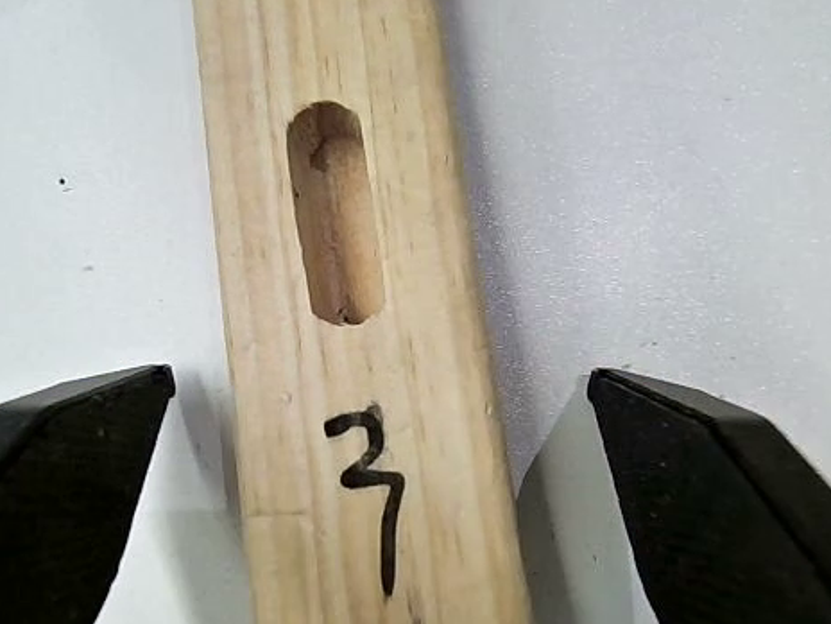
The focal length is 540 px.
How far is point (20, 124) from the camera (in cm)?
12.1
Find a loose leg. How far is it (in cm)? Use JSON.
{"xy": [341, 31], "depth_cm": 8.8}
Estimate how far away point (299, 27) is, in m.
0.089
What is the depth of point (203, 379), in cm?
11.1
